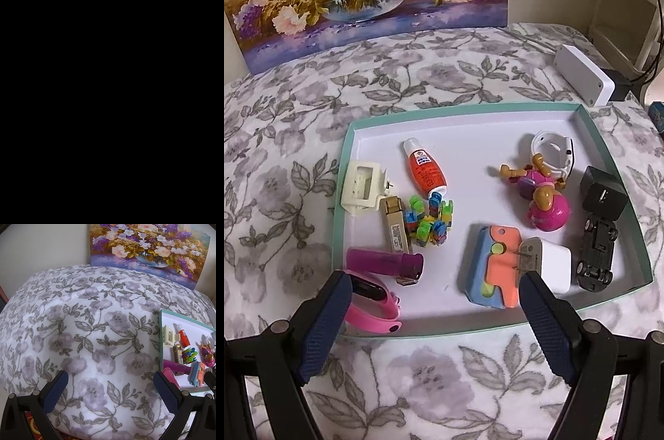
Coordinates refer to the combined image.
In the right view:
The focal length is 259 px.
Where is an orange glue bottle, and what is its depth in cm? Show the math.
Location: (425, 171)
Edge pixels: (411, 176), (437, 163)
Span in pixels = √((437 - 411)² + (176 - 163)²) = 29 px
True span ≈ 2.9 cm
Depth = focal length × true span / span in pixels = 259 × 2.9 / 29 = 25.9 cm
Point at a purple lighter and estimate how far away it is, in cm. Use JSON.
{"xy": [384, 262], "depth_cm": 20.3}
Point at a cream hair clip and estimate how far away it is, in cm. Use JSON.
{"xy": [362, 191], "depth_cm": 24.1}
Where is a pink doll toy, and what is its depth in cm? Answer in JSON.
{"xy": [544, 203], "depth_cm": 20.5}
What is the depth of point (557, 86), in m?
0.328
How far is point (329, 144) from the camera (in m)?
0.307
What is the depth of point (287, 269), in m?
0.238
